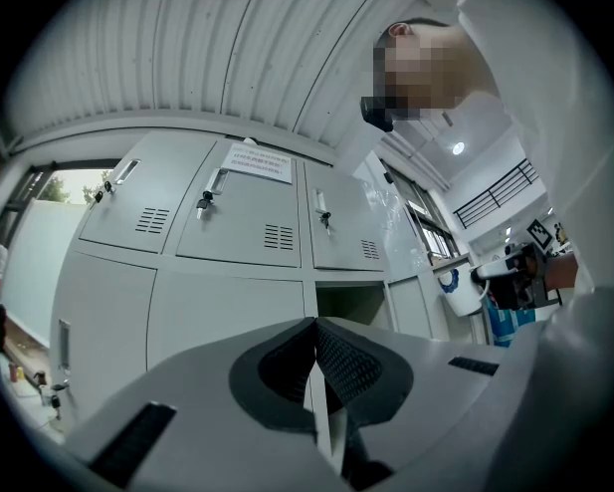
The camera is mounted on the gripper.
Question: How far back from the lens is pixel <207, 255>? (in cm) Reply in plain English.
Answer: Seen from the camera, pixel <207, 255> lies at a depth of 26.3 centimetres.

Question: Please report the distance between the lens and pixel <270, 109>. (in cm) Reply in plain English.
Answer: In this image, the depth of pixel <270, 109> is roughly 107.0 centimetres.

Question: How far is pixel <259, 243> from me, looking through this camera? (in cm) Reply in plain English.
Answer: In camera coordinates, pixel <259, 243> has a depth of 32.0 centimetres.

